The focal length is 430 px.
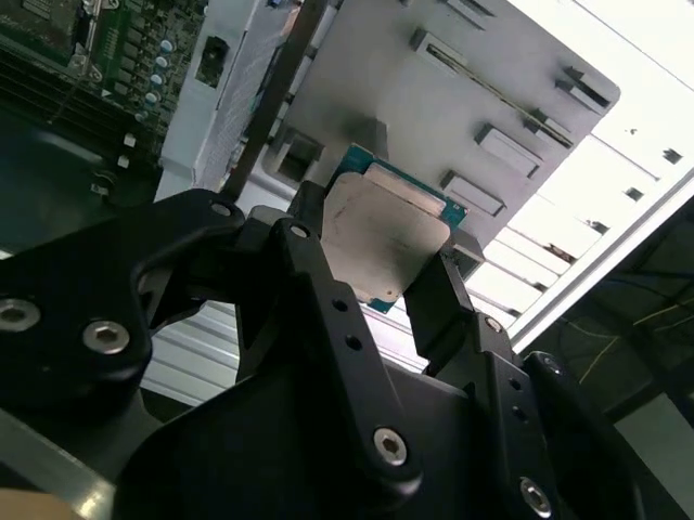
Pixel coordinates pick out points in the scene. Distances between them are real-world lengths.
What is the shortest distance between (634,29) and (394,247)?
301 mm

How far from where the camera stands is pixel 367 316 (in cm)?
46.6

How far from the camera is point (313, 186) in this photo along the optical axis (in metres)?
0.14

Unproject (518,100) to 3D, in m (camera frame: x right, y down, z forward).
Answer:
(0.136, -0.123, 0.334)

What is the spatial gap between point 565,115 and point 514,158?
0.05 meters

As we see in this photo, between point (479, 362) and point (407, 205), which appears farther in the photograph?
point (407, 205)

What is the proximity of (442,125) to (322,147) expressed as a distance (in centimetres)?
10.0

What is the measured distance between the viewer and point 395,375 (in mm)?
88

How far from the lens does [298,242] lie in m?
0.11

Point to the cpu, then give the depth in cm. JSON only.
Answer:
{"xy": [380, 232], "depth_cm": 14.6}

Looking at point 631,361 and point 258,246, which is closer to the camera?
point 258,246

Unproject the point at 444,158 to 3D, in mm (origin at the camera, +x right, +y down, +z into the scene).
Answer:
(83, -83, 362)

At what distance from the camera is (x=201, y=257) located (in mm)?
102

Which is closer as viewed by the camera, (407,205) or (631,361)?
(407,205)

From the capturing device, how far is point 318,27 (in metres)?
0.31

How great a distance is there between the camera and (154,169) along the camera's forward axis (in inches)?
14.43

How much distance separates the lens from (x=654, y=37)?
12.33 inches

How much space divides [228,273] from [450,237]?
0.08m
